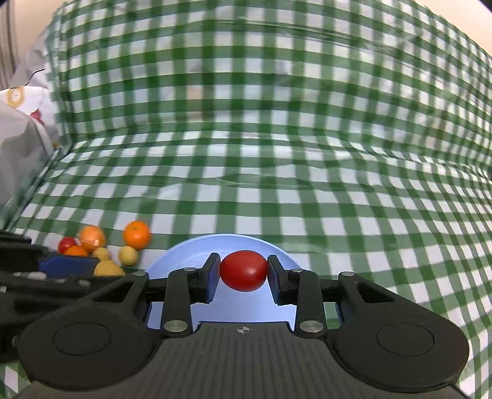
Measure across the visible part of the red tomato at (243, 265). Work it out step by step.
True size ≈ 2.6 cm
Opposite edges: (243, 250), (243, 292)
Apparent size = 292 - 250 = 42 px
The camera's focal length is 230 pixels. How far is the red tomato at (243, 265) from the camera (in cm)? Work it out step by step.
Depth = focal length · true size / apparent size = 230 · 2.6 / 42 = 14.2 cm
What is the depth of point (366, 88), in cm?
40.5
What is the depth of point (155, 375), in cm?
3.4
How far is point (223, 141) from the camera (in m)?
0.438
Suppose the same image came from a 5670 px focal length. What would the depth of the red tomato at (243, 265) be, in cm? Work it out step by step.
Depth = focal length · true size / apparent size = 5670 · 2.6 / 42 = 351.0 cm
